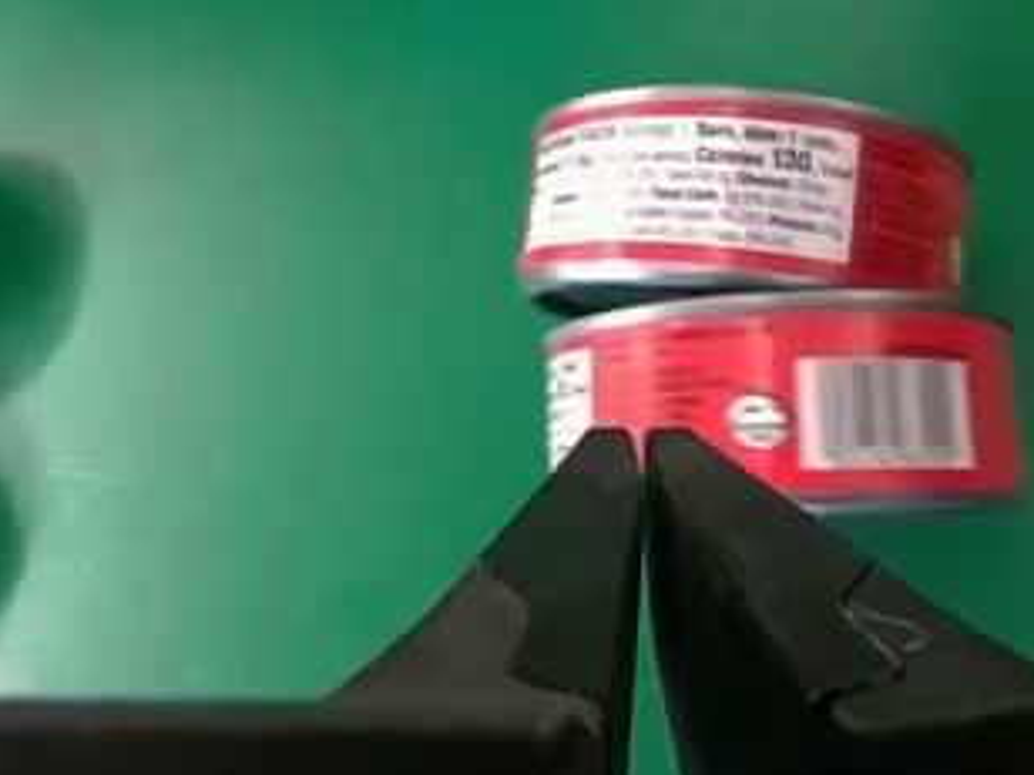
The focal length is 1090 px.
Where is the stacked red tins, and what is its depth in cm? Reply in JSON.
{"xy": [777, 333], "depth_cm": 16.6}
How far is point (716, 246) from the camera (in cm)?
17.3
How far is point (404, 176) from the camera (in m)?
0.303
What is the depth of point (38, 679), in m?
0.316
